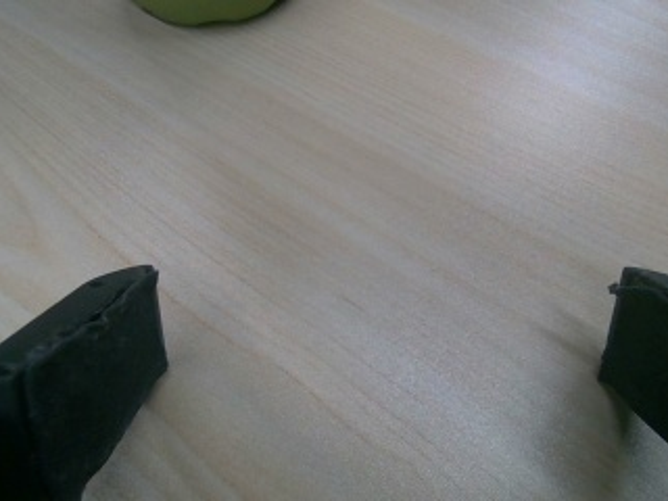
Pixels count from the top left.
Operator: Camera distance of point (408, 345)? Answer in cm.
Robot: Close to 9.8 centimetres.
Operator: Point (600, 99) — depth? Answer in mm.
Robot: The depth is 134 millimetres.
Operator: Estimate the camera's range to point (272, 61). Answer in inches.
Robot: About 5.6 inches.
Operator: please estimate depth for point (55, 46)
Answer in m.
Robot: 0.145 metres, roughly.
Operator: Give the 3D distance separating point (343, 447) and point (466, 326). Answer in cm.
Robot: It's about 3.7 centimetres.
